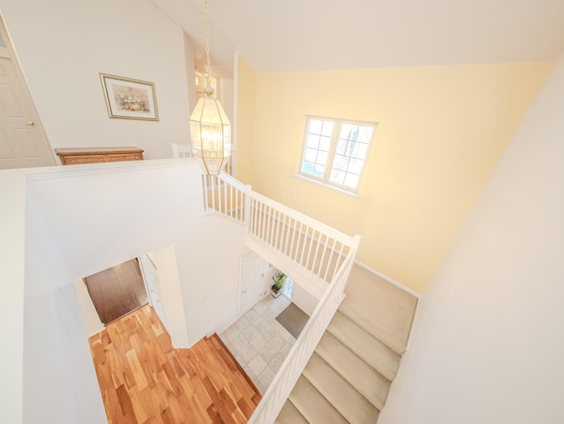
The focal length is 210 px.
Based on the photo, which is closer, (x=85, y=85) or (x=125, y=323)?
(x=85, y=85)

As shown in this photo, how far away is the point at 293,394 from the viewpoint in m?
1.87

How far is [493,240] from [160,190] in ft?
9.93

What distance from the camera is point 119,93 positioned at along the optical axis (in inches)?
136

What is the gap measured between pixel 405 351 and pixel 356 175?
2.06 metres

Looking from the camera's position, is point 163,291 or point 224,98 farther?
point 224,98

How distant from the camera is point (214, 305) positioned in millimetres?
3975

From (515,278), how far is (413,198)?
5.98ft

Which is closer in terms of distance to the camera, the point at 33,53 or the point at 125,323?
the point at 33,53

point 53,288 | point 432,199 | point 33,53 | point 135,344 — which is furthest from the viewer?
point 135,344

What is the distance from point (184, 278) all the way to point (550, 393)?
3573 millimetres

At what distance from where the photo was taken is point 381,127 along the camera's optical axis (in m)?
2.46

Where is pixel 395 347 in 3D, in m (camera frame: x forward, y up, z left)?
(1.99, -1.33, -1.13)

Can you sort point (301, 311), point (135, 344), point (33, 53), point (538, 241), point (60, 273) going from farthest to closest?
point (301, 311) → point (135, 344) → point (33, 53) → point (60, 273) → point (538, 241)

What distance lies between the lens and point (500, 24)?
1491 mm

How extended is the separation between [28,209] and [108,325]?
3444 millimetres

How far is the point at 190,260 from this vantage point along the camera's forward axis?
3.24m

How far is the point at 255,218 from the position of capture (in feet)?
11.3

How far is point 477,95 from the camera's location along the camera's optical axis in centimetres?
183

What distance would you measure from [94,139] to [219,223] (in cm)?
246

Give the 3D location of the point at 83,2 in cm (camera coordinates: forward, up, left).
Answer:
(295, 291, 275)

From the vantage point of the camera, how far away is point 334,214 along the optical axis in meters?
3.17

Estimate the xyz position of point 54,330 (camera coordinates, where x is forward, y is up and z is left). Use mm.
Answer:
(1132, -629, 1210)
